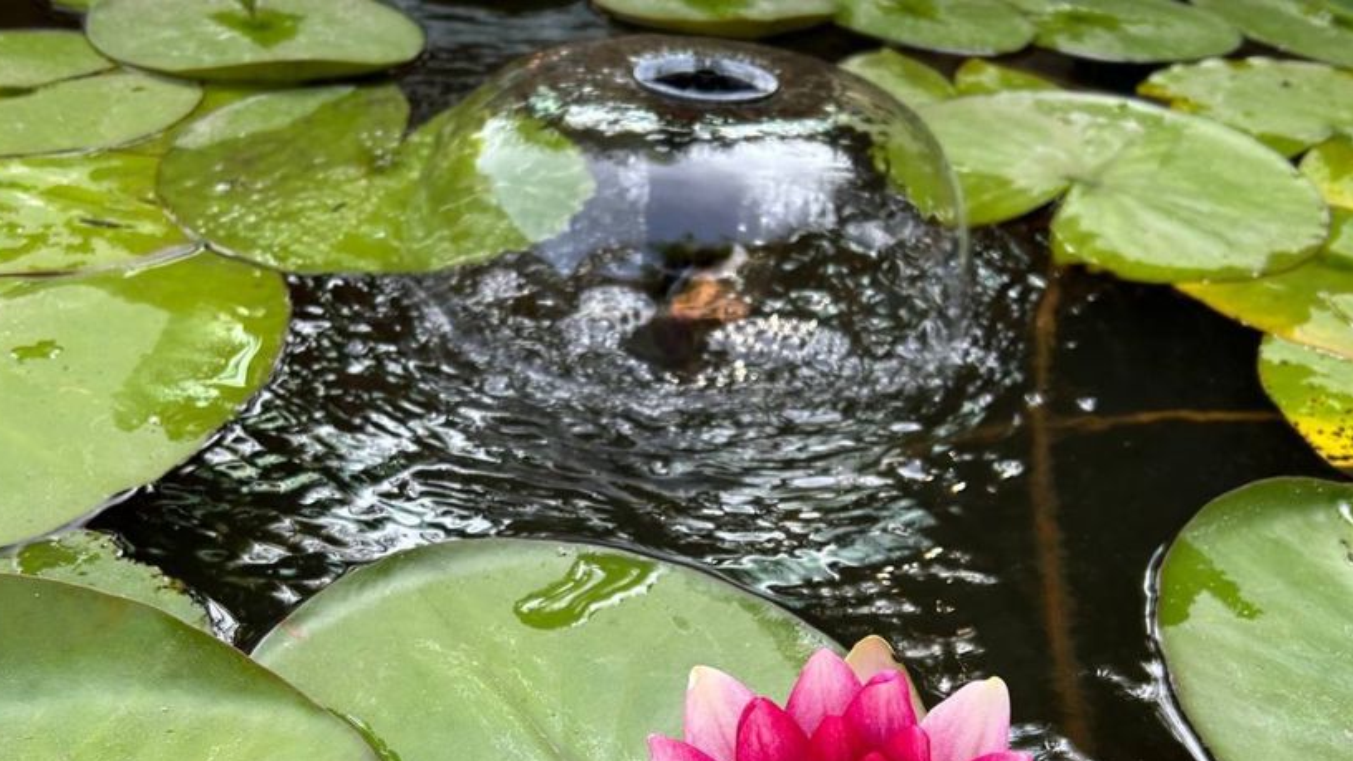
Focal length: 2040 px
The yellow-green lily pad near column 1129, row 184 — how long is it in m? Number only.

0.153

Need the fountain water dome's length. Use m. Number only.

0.165

